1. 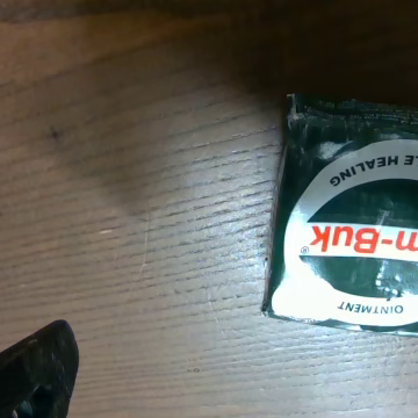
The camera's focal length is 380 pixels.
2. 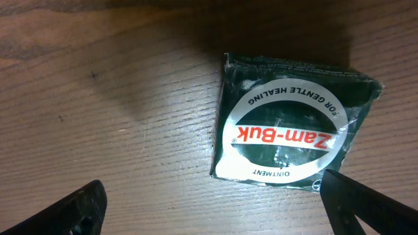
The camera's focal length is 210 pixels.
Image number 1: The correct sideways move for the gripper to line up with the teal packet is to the right.
